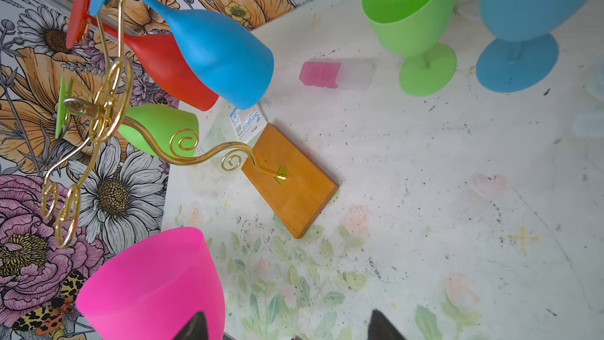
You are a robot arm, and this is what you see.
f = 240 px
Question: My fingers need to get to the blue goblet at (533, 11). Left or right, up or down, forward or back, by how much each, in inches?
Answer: right: 7.6, up: 4.7 and forward: 6.4

